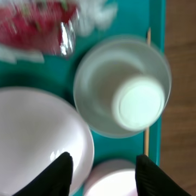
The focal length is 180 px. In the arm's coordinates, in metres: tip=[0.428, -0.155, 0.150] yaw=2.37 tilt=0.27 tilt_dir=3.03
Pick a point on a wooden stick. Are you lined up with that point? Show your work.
Wooden stick: at (146, 139)
Where the gripper would land: (82, 100)
Gap right in the picture ≈ 0.105 m
Gap up in the picture ≈ -0.085 m
Picture right, in the arm's axes = (cos(yaw), sin(yaw)) = (cos(2.37), sin(2.37)) = (-0.717, 0.697)
Picture up, in the arm's axes = (-sin(yaw), cos(yaw)) = (-0.697, -0.717)
Move = gap right × picture right + gap up × picture up = 0.105 × (-0.717, 0.697) + (-0.085) × (-0.697, -0.717) = (-0.016, 0.134) m
Goal = tip + move = (0.428, -0.155) + (-0.016, 0.134) = (0.412, -0.021) m
Distance to move = √((-0.016)² + 0.134²) = 0.135 m
Lined up (within 0.02 m)? 0.135 ≥ 0.02, so no
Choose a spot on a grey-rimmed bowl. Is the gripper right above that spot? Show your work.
Grey-rimmed bowl: at (93, 87)
Where the gripper would land: (82, 100)
Gap right in the picture ≈ 0.013 m
Gap up in the picture ≈ 0.014 m
Picture right, in the arm's axes = (cos(yaw), sin(yaw)) = (cos(2.37), sin(2.37)) = (-0.717, 0.697)
Picture up, in the arm's axes = (-sin(yaw), cos(yaw)) = (-0.697, -0.717)
Move = gap right × picture right + gap up × picture up = 0.013 × (-0.717, 0.697) + 0.014 × (-0.697, -0.717) = (-0.019, -0.001) m
Goal = tip + move = (0.428, -0.155) + (-0.019, -0.001) = (0.409, -0.156) m
Distance to move = √((-0.019)² + (-0.001)²) = 0.019 m
Lined up (within 0.02 m)? 0.019 < 0.02, so yes
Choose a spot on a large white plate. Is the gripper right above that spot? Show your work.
Large white plate: at (11, 141)
Where the gripper would land: (82, 100)
Gap right in the picture ≈ -0.094 m
Gap up in the picture ≈ -0.066 m
Picture right, in the arm's axes = (cos(yaw), sin(yaw)) = (cos(2.37), sin(2.37)) = (-0.717, 0.697)
Picture up, in the arm's axes = (-sin(yaw), cos(yaw)) = (-0.697, -0.717)
Move = gap right × picture right + gap up × picture up = -0.094 × (-0.717, 0.697) + (-0.066) × (-0.697, -0.717) = (0.113, -0.018) m
Goal = tip + move = (0.428, -0.155) + (0.113, -0.018) = (0.541, -0.173) m
Distance to move = √(0.113² + (-0.018)²) = 0.114 m
Lined up (within 0.02 m)? 0.114 ≥ 0.02, so no
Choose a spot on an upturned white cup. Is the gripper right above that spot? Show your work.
Upturned white cup: at (139, 103)
Where the gripper would land: (82, 100)
Gap right in the picture ≈ 0.050 m
Gap up in the picture ≈ 0.007 m
Picture right, in the arm's axes = (cos(yaw), sin(yaw)) = (cos(2.37), sin(2.37)) = (-0.717, 0.697)
Picture up, in the arm's axes = (-sin(yaw), cos(yaw)) = (-0.697, -0.717)
Move = gap right × picture right + gap up × picture up = 0.050 × (-0.717, 0.697) + 0.007 × (-0.697, -0.717) = (-0.041, 0.030) m
Goal = tip + move = (0.428, -0.155) + (-0.041, 0.030) = (0.387, -0.125) m
Distance to move = √((-0.041)² + 0.030²) = 0.051 m
Lined up (within 0.02 m)? 0.051 ≥ 0.02, so no
